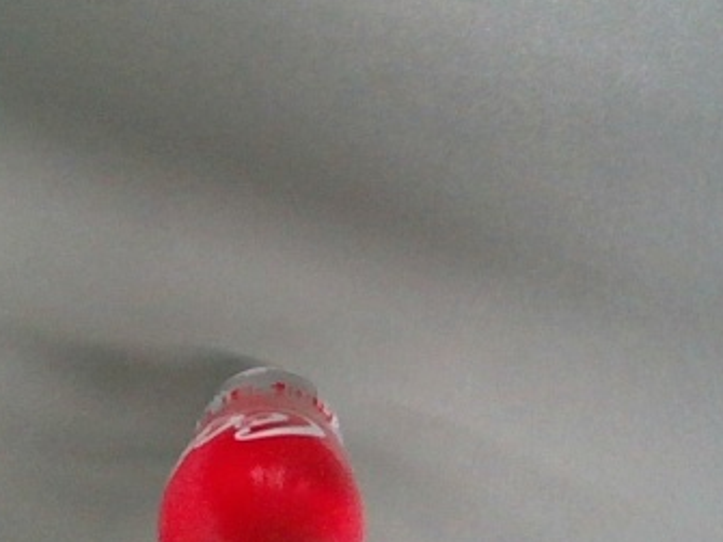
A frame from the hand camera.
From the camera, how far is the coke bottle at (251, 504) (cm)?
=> around 17.1 centimetres
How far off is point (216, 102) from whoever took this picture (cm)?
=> around 36.3 centimetres
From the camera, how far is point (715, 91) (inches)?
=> around 15.1 inches
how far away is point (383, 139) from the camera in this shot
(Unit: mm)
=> around 371 millimetres
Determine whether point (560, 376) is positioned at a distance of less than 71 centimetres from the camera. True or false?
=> true
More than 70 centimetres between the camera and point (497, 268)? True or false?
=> false
